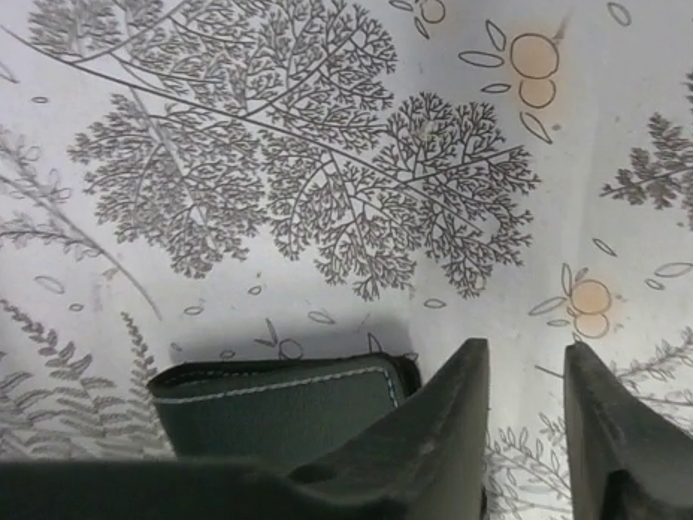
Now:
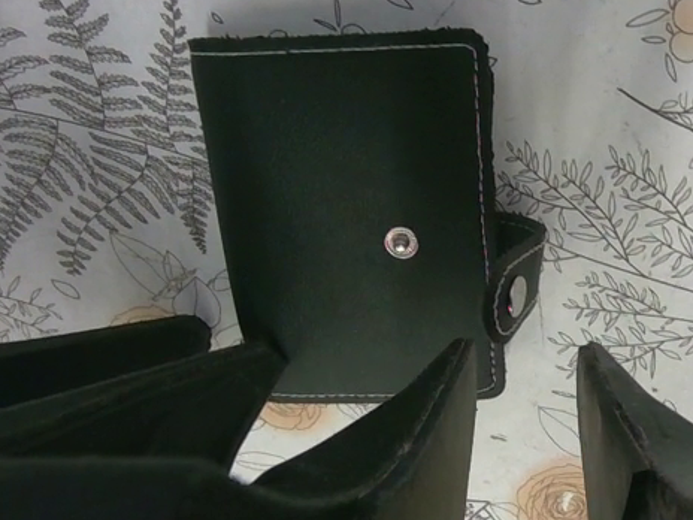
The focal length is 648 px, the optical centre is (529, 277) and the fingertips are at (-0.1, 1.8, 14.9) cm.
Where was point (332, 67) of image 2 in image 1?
[265, 401]
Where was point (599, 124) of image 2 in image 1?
[525, 397]
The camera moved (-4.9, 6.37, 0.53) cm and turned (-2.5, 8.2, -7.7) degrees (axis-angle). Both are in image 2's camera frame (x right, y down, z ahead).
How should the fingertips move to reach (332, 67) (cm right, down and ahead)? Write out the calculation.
Same point in image 1: (265, 401)
Lens distortion: small
Corrected for the turn = (265, 401) rotated by (2.5, -8.2, 7.7) degrees = (138, 335)
Shift in y = 335 − 67 = 268 px
Pixels from centre = 335 − 277 = 58 px
Depth = (focal length × move down − pixels from centre × move ahead) ÷ shift = (648 × 6.37 − 58 × 0.53) ÷ 268 = (4127.76 − 30.74) ÷ 268 = 4097.02 ÷ 268 = 15.3 cm
Right of the camera = (x − centre x) × depth ÷ focal length = (332 − 529) × 15.3 ÷ 648 = -4.7 cm
Down from the camera = (y − centre y) × depth ÷ focal length = (67 − 277) × 15.3 ÷ 648 = -5.0 cm
From the fingertips = (right, down, depth) − fingertips = (-4.7, -5.0, 15.3) − (-0.1, 1.8, 14.9) = (-4.6, -6.8, 0.4) cm
Would the fingertips close on that exact spot? no
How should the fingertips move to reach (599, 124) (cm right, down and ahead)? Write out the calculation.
Same point in image 1: (525, 397)
Lens distortion: small
Corrected for the turn = (525, 397) rotated by (2.5, -8.2, 7.7) degrees = (418, 361)
Shift in y = 361 − 124 = 237 px
Pixels from centre = 361 − 277 = 84 px
Depth = (focal length × move down − pixels from centre × move ahead) ÷ shift = (648 × 6.37 − 84 × 0.53) ÷ 237 = (4127.76 − 44.52) ÷ 237 = 4083.24 ÷ 237 = 17.2 cm
Right of the camera = (x − centre x) × depth ÷ focal length = (599 − 529) × 17.2 ÷ 648 = 1.9 cm
Down from the camera = (y − centre y) × depth ÷ focal length = (124 − 277) × 17.2 ÷ 648 = -4.1 cm
From the fingertips = (right, down, depth) − fingertips = (1.9, -4.1, 17.2) − (-0.1, 1.8, 14.9) = (2.0, -5.9, 2.3) cm
Would the fingertips close on that exact spot? no
